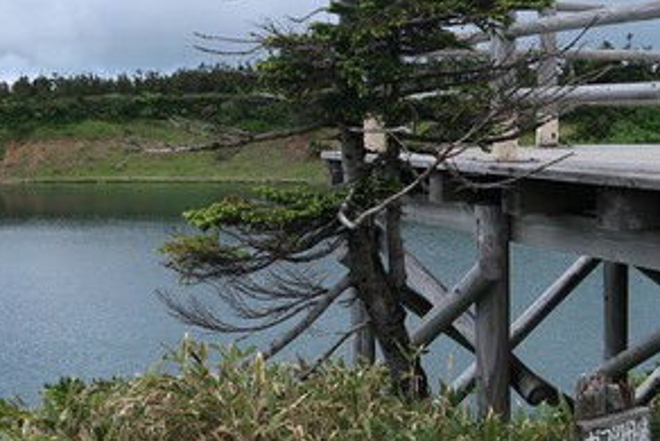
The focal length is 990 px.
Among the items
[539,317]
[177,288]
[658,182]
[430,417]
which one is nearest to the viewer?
[430,417]

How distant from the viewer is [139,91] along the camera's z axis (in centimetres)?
4940

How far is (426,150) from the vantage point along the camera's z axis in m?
6.31

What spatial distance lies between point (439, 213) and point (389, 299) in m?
1.22

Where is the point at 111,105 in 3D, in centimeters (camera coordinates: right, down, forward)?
(-1010, -533, 4512)

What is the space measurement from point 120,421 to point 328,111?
327 centimetres

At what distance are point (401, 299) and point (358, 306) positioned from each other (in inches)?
66.9

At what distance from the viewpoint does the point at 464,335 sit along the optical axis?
820 cm

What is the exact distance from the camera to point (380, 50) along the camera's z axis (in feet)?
19.6

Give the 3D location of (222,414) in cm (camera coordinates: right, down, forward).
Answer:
(-36, 64, 329)

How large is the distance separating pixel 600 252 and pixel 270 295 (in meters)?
2.11

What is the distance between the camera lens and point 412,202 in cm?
787

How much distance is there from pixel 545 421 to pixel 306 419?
35.8 inches

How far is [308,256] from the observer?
662cm

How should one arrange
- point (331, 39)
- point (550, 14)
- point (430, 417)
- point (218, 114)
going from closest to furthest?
point (430, 417) < point (331, 39) < point (550, 14) < point (218, 114)

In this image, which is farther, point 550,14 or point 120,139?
point 120,139

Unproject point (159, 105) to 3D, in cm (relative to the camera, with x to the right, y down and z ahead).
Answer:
(-777, -525, 4460)

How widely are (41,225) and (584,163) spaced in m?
24.6

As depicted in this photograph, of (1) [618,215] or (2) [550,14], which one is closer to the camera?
(1) [618,215]

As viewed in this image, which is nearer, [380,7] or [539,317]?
[380,7]

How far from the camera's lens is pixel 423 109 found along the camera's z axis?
21.1ft

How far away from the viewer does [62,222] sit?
28948 millimetres

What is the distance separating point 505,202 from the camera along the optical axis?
624cm
